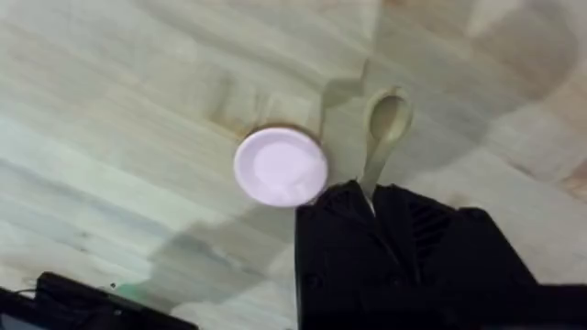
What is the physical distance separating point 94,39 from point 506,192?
0.357 m

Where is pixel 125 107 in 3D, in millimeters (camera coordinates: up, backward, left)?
(50, -277, 138)

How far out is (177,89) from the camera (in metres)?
0.265

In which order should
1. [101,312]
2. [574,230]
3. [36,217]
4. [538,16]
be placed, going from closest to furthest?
[538,16]
[574,230]
[36,217]
[101,312]

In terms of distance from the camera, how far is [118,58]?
25.5 cm

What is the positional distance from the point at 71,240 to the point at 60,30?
0.231 m

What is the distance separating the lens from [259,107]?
0.268 metres

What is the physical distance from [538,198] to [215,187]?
11.37 inches

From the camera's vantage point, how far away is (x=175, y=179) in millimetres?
313

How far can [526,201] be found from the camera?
0.294 meters

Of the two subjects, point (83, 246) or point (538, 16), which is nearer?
point (538, 16)

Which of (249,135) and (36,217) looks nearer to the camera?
(249,135)

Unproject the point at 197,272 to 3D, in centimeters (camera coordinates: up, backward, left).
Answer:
(-11.9, -38.1, 10.6)

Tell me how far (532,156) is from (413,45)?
0.457ft

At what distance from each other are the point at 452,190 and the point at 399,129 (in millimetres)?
137

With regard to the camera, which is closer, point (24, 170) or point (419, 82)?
point (419, 82)

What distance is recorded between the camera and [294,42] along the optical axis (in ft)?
0.785

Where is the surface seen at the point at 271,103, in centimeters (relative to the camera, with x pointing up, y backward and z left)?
(5.2, -26.5, 1.5)

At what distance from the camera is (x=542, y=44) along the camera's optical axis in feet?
0.744

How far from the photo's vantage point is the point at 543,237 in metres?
0.313

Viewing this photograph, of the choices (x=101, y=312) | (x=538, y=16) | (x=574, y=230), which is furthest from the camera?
(x=101, y=312)

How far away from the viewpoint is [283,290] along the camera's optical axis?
38.5 cm

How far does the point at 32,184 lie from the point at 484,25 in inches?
16.36
